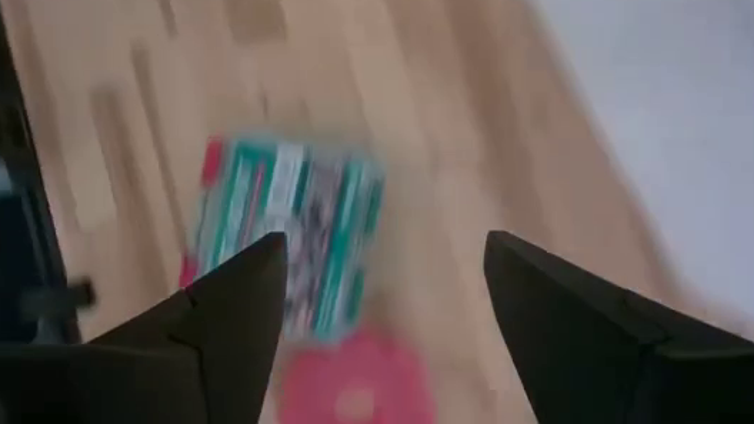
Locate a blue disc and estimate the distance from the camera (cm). Not visible.
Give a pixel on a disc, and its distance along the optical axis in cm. <356, 389>, 38.3 cm
